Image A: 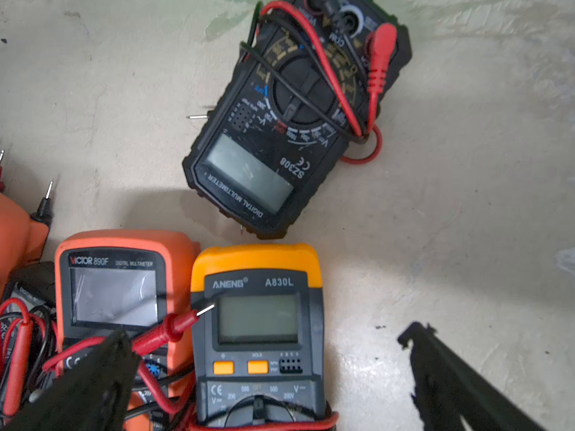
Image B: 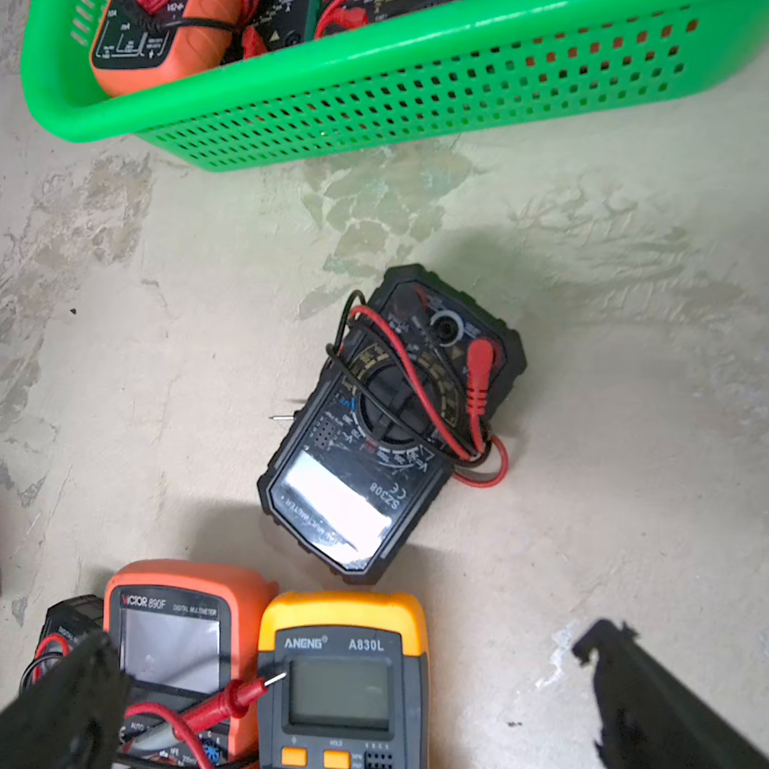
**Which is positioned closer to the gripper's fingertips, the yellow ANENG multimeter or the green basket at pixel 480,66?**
The yellow ANENG multimeter.

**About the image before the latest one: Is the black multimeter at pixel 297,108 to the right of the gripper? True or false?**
True.

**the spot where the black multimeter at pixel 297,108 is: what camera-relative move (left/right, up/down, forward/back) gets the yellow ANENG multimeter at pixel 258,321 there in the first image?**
Right: 0.02 m; up: 0.10 m; back: 0.01 m.

